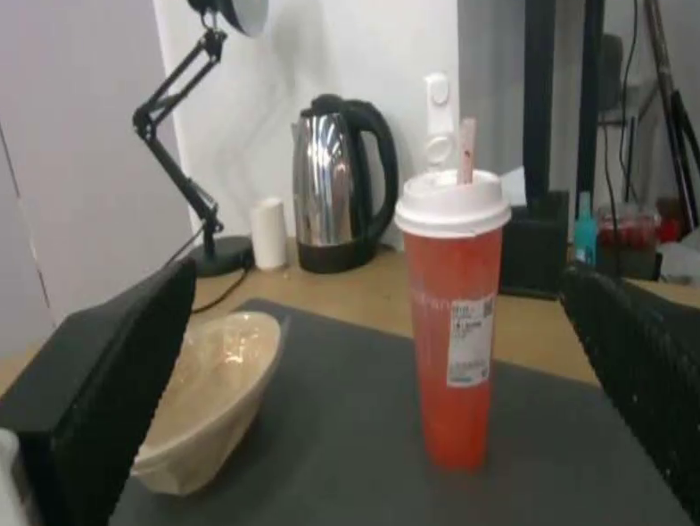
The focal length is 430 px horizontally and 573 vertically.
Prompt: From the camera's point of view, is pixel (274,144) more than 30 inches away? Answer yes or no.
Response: yes

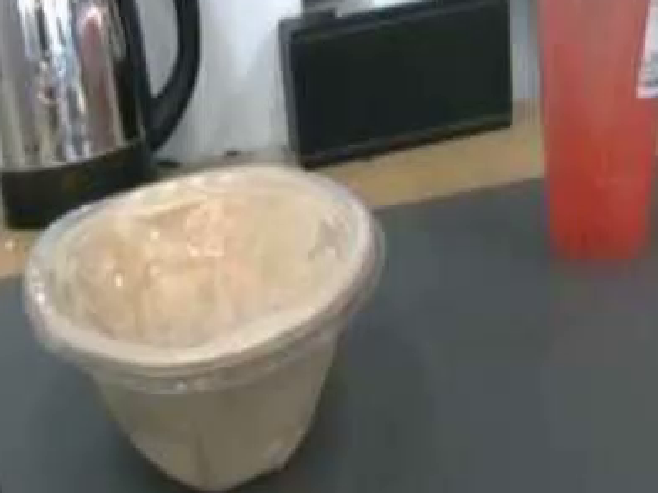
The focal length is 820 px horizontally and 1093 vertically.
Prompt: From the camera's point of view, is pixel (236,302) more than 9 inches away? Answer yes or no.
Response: yes

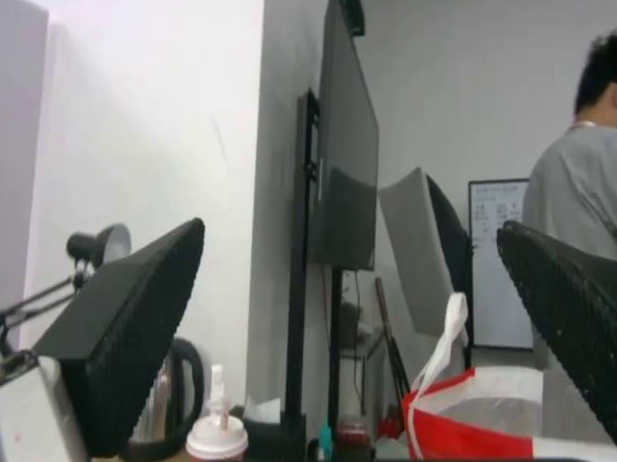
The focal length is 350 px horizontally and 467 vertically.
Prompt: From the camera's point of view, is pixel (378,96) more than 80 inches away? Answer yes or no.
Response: yes

